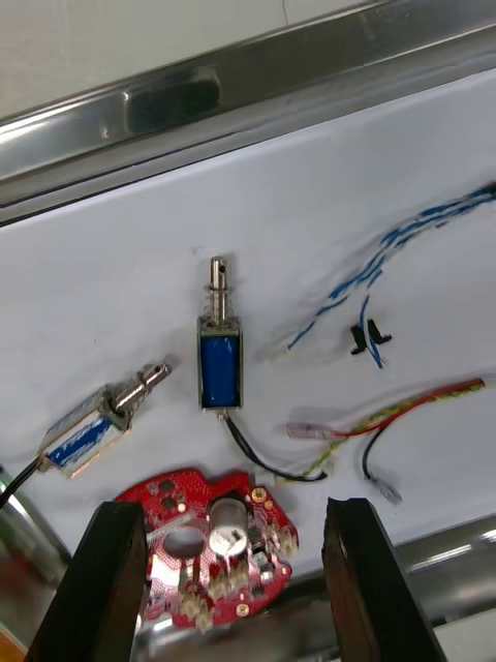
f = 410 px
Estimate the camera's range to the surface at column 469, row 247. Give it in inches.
5.7 inches or so.
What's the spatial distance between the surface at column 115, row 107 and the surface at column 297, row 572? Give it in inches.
They're about 8.9 inches apart.
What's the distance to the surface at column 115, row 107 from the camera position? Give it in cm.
8.7 centimeters.
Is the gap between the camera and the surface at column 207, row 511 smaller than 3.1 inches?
no
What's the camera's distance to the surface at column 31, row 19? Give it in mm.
Roughly 103 millimeters from the viewpoint.
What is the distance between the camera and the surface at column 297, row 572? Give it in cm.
Approximately 21.2 centimeters.
